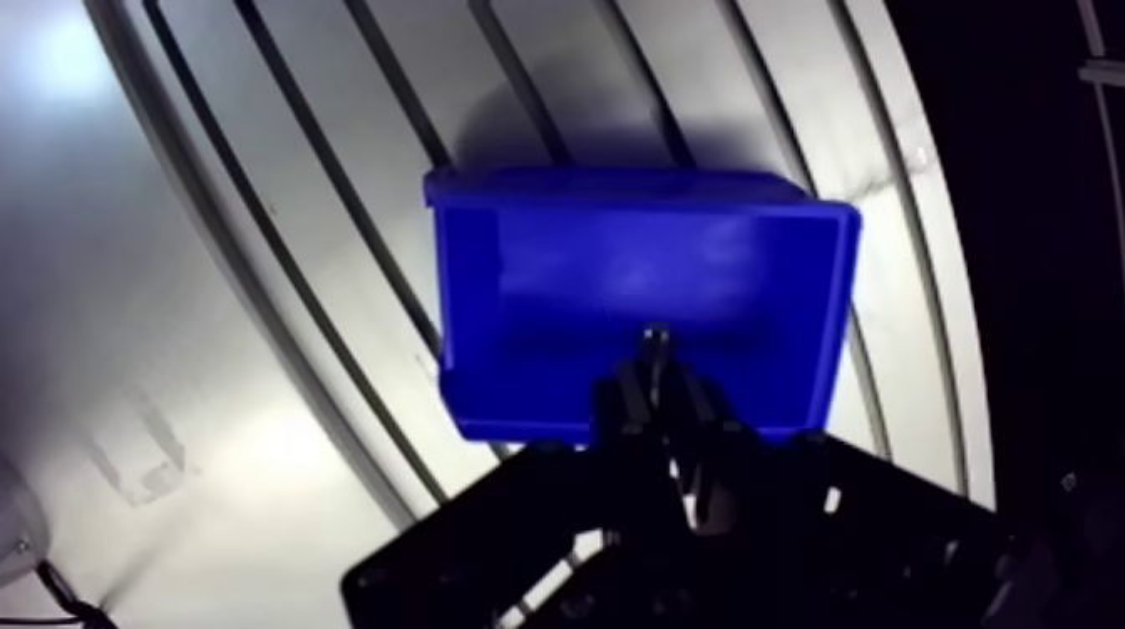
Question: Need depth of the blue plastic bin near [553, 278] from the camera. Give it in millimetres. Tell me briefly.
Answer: I'd estimate 308 millimeters.

